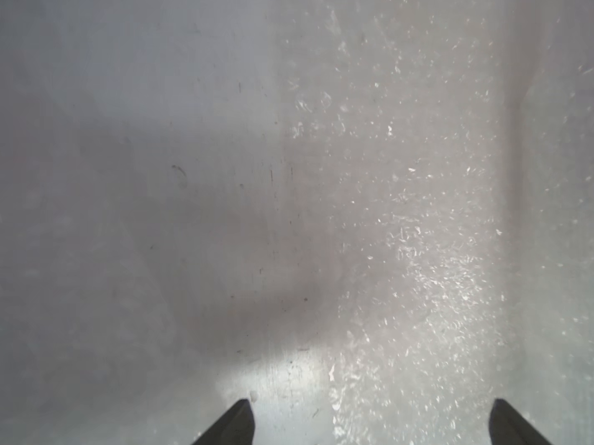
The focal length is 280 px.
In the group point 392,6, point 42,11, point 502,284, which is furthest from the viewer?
point 502,284

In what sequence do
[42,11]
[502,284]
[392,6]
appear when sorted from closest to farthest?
[42,11] < [392,6] < [502,284]

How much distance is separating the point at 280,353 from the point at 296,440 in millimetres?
44

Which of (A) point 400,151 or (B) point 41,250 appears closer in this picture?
(B) point 41,250

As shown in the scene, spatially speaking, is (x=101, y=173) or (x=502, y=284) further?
(x=502, y=284)

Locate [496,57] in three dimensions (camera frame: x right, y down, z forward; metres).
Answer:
(0.115, -0.089, 0.150)

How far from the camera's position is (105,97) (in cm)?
11.8

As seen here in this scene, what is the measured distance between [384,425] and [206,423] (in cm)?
9.5

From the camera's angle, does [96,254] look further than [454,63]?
No

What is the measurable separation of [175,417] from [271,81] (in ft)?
0.461

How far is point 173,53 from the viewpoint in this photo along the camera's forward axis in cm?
12.2

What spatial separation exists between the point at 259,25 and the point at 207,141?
5.1 centimetres

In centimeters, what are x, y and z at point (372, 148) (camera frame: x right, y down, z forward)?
(3.8, -3.4, 13.6)

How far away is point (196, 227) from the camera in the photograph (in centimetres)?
12.5

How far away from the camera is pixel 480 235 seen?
0.501ft

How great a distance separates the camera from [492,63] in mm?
149

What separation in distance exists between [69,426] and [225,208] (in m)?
0.095

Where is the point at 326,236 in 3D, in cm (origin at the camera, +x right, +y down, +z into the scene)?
(1.6, 0.7, 13.6)

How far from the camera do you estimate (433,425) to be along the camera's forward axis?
155mm

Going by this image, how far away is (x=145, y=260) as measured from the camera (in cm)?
12.2

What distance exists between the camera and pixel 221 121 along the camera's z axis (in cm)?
12.6

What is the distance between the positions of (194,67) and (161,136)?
0.029m

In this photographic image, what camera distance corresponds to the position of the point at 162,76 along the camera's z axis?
0.400 ft
